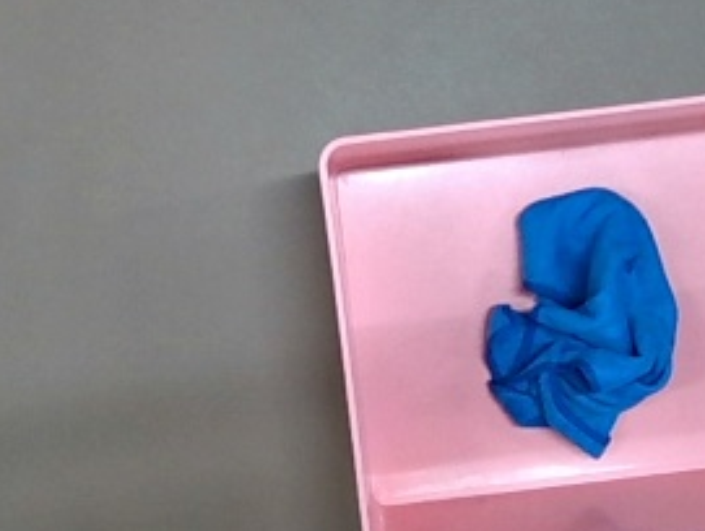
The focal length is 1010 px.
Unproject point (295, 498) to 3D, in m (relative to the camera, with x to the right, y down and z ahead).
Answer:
(-0.038, 0.151, 0.645)

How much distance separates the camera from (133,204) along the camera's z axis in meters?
0.629

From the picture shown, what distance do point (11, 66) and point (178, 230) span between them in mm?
145

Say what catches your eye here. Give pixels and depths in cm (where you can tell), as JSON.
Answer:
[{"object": "bin", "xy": [365, 373]}, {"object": "cloth", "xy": [584, 321], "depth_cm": 60.7}]

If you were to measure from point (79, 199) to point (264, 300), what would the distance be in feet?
0.435

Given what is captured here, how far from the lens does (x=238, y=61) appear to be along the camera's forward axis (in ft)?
2.059

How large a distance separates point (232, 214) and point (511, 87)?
0.623ft

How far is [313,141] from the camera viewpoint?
0.633 metres

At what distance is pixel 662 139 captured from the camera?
64.4cm

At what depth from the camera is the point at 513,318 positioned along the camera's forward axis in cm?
63.4

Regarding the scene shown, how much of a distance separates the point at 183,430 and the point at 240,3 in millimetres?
270

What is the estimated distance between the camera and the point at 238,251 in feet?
2.081

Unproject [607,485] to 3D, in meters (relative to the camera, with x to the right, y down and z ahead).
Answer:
(0.162, 0.141, 0.648)

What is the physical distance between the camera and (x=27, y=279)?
24.76 inches

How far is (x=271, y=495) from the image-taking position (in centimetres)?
64.5
